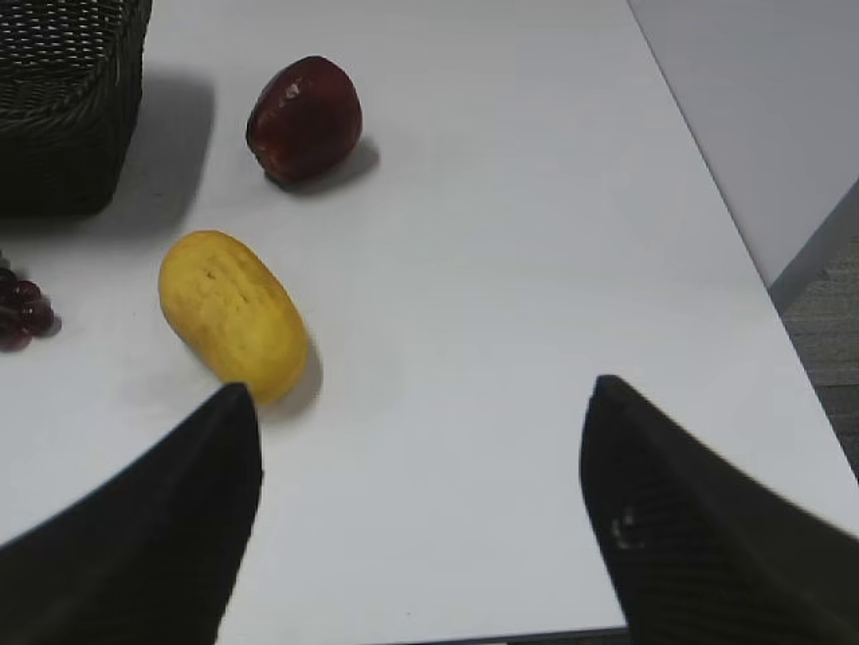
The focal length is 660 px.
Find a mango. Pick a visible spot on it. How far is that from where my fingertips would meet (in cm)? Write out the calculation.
Where the fingertips would meet: pixel (426, 436), depth: about 12.1 cm
Mango: pixel (224, 303), depth: about 34.1 cm
Forward = object depth - fingertip depth = 34.1 - 12.1 = 22.0 cm
Right of the fingertips: about -10.6 cm
Down from the fingertips: about -2.3 cm
Distance = sqrt(forward^2 + right^2 + down^2) = sqrt(22.0^2 + (-10.6)^2 + (-2.3)^2) = 24.5 cm
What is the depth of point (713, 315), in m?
0.427
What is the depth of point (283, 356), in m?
0.333
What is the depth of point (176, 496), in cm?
8.5
